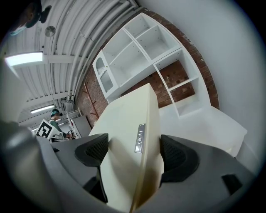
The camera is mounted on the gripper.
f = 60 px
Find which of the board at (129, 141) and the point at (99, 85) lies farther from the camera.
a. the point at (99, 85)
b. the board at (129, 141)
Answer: a
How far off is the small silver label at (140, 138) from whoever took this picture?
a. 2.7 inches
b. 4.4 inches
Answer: a
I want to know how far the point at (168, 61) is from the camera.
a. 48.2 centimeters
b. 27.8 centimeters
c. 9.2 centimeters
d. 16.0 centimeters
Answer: a
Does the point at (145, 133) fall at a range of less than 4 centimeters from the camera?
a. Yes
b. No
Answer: b
